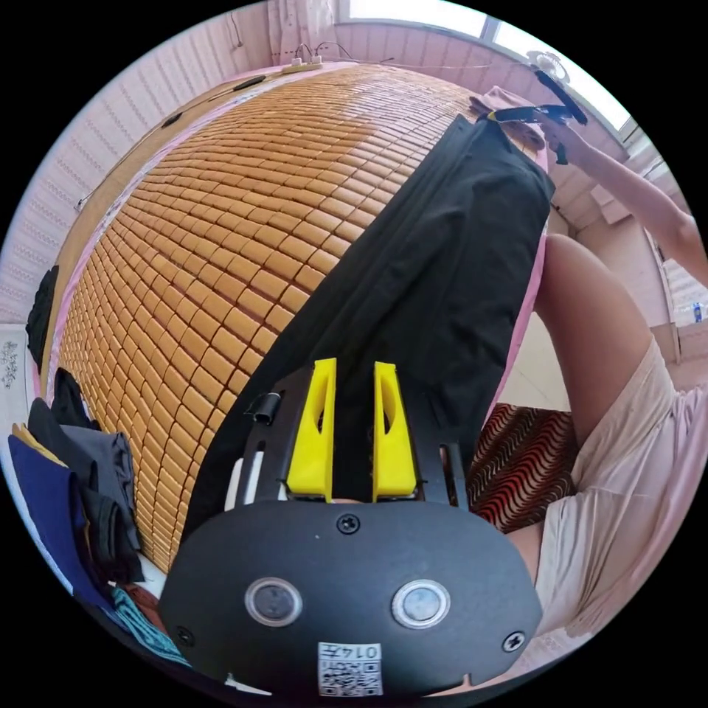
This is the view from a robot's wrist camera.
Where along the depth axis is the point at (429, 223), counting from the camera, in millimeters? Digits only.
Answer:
197
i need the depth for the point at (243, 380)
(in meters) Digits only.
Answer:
0.188
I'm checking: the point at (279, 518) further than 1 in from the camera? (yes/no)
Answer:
yes
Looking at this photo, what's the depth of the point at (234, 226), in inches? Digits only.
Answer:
8.2
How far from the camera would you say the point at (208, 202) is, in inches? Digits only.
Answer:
8.4
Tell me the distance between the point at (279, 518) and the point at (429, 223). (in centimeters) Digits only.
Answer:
27.2
